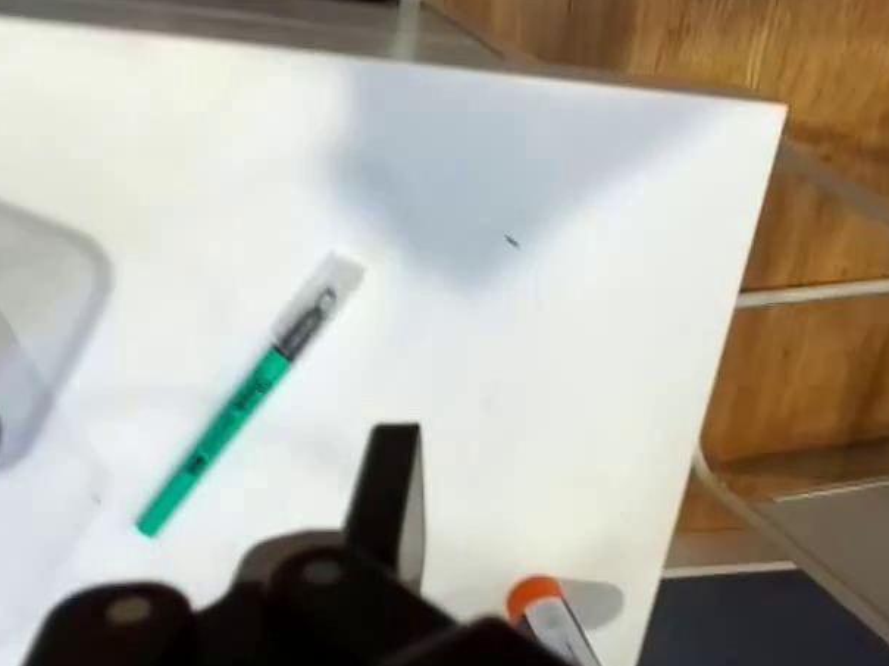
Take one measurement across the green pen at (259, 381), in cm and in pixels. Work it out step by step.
True span ~ 13.2 cm
Edges: (145, 533), (349, 262)
Apparent span = sqrt((349 - 145)**2 + (533 - 262)**2) = 339 px
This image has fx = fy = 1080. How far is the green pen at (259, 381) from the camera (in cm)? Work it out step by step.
Depth = focal length * true span / apparent span = 1080 * 13.2 / 339 = 42.1 cm
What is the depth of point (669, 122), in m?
0.410
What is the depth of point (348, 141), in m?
0.378
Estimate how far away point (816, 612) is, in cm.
125.7
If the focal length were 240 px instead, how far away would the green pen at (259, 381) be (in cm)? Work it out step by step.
Depth = focal length * true span / apparent span = 240 * 13.2 / 339 = 9.3 cm
